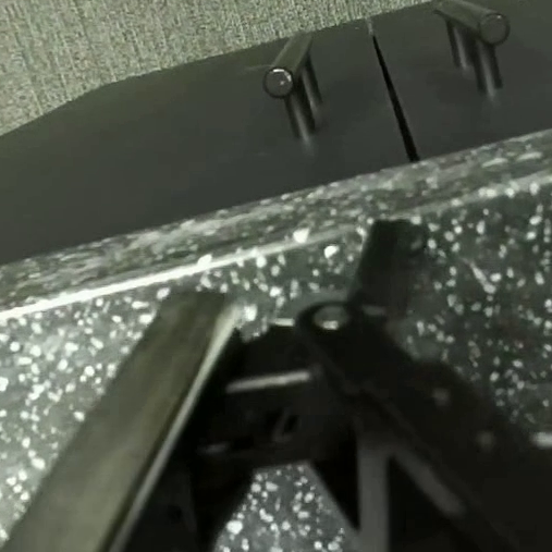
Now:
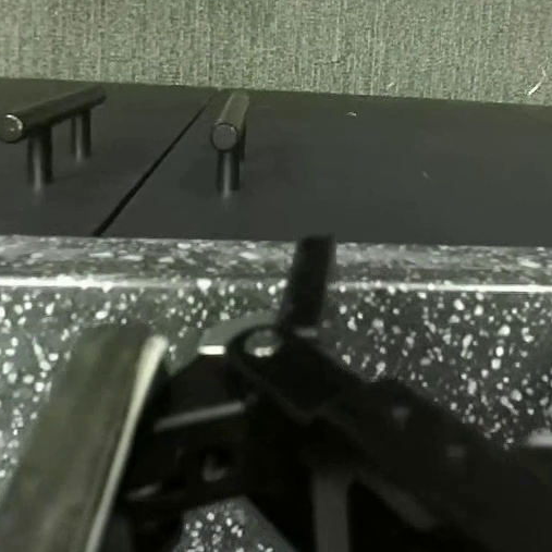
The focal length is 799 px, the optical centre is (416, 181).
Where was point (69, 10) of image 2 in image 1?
out of view
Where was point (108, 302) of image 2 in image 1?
[549, 205]
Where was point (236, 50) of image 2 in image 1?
out of view
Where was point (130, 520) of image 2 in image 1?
on the gripper
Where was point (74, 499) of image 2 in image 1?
on the gripper
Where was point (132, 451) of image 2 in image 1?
on the gripper
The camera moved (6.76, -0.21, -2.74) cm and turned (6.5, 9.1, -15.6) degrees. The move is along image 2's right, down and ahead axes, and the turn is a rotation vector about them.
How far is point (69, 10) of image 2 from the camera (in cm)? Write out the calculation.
In image 1: out of view, so can't triangulate
Depth by eye ≈ 99.4 cm
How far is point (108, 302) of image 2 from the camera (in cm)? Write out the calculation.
In image 1: (549, 205)
Lens distortion: small
Without the rotation = (549, 205) rotated by (-6.5, -9.1, 15.6) degrees = (399, 312)
Disparity in x = 399 - 108 = 291 px
Pixels from centre = 399 - 416 = -17 px
Depth = (focal length * move right - pixels from centre * move ahead) / disparity = (799 * 6.76 - (-17) * (-2.74)) / 291 = (5401.24 - 46.58) / 291 = 5354.66 / 291 = 18.4 cm
